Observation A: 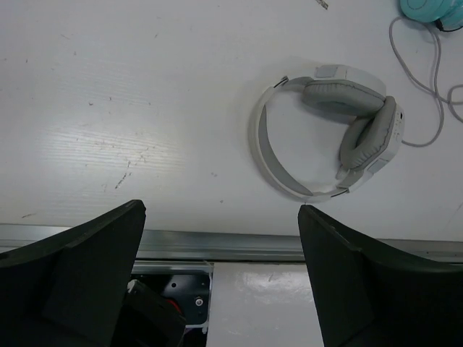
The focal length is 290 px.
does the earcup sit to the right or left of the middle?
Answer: right
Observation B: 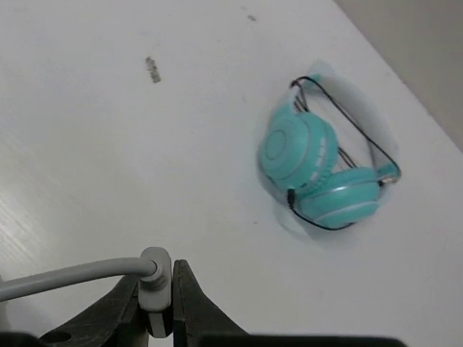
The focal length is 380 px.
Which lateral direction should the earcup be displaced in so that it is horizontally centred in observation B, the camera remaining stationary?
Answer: left
